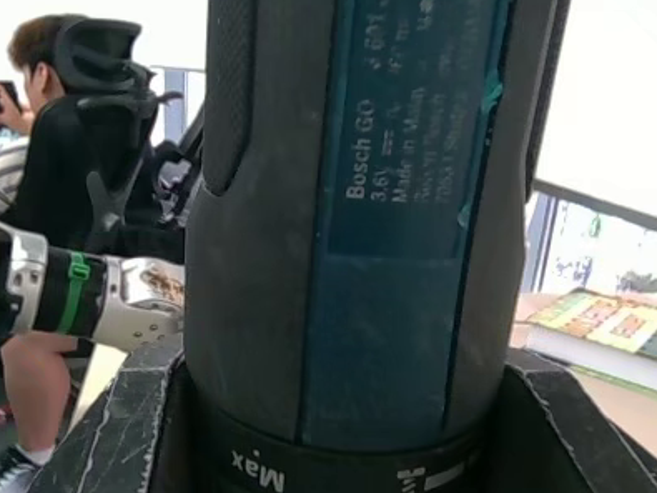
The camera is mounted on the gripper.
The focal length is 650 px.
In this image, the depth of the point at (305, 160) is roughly 6.1 centimetres.
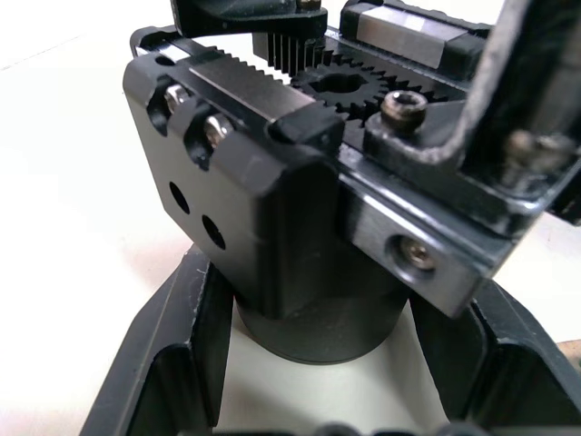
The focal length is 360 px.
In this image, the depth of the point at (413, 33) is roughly 6.2 centimetres.
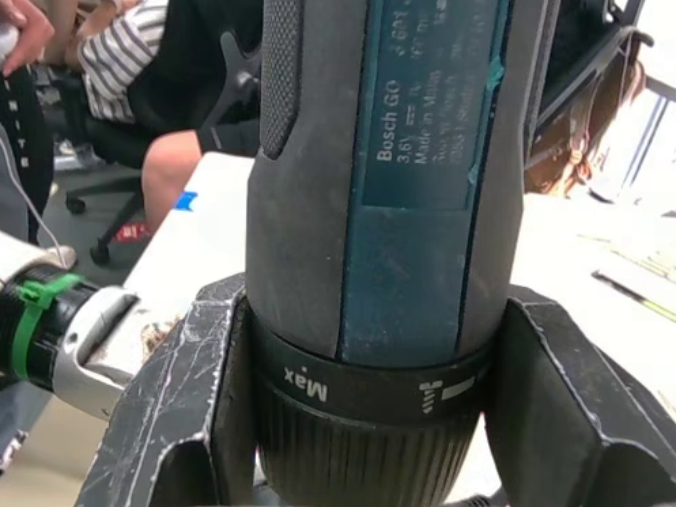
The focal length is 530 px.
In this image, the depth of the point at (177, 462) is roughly 5.8 centimetres.
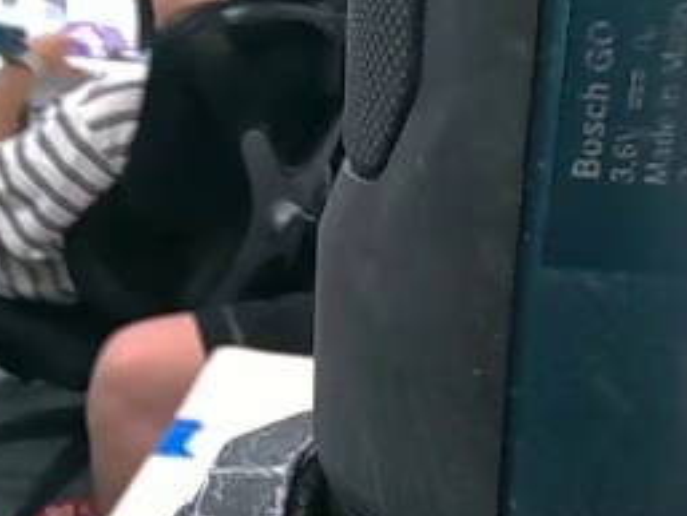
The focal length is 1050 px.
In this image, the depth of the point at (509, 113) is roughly 6.0 centimetres.
